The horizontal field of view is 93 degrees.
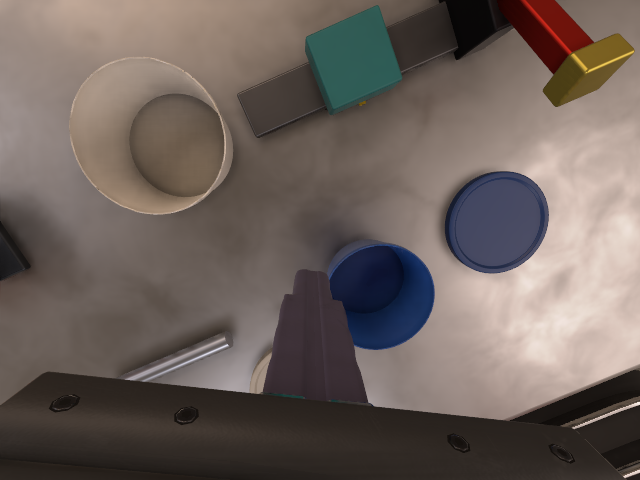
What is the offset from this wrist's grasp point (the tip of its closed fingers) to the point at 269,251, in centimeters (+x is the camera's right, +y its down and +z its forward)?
(-3.9, -2.1, 7.2)

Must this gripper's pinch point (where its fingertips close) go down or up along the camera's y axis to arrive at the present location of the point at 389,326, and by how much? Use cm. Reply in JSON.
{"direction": "down", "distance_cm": 4.5}

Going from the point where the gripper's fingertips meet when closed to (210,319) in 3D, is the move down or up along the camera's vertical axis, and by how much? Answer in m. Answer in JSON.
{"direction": "down", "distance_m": 0.043}

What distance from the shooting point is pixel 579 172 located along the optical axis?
0.281 metres

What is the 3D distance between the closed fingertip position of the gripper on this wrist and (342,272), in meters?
0.083

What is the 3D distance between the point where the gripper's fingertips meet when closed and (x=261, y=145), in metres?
0.131

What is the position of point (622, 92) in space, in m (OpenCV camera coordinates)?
(0.266, -0.130, 0.269)

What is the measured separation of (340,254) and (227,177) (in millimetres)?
117

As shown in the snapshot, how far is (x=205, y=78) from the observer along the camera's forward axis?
0.245m

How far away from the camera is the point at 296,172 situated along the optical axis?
0.868ft

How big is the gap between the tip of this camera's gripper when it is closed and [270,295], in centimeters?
9.2

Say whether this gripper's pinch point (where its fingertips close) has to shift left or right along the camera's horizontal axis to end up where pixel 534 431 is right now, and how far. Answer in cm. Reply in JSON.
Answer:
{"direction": "right", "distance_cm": 5.8}

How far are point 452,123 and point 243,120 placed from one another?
0.179 metres

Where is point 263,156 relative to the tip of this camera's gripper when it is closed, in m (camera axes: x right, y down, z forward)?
(-0.042, -0.103, 0.054)

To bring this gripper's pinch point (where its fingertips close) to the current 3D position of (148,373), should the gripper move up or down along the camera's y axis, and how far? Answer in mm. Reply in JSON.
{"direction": "down", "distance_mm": 90}

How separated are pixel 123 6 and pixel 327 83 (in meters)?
0.167

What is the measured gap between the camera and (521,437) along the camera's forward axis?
0.071 m

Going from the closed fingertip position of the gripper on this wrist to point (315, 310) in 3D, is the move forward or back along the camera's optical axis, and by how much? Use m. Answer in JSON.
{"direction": "back", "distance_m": 0.061}

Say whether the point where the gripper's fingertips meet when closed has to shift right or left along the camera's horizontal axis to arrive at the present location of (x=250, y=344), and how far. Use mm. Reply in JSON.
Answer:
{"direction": "left", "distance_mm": 61}

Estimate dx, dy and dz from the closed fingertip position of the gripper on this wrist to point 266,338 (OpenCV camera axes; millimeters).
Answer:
(-45, 64, 90)
